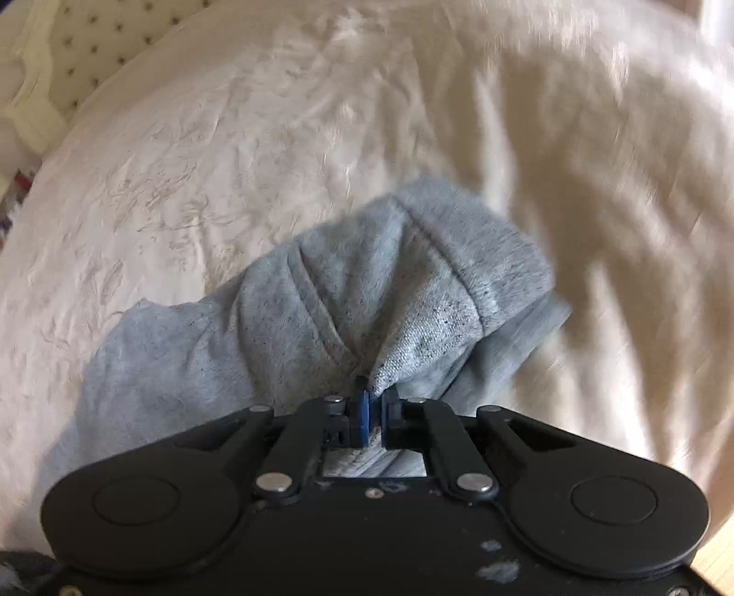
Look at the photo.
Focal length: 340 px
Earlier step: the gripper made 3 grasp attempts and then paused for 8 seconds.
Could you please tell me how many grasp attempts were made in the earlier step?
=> The gripper made 3 grasp attempts.
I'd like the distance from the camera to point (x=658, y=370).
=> Roughly 143 millimeters.
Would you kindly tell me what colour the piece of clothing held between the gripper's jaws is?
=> The piece of clothing is grey.
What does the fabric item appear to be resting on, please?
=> A shiny, rumpled bedspread
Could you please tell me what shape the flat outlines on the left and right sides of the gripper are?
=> They are circular.
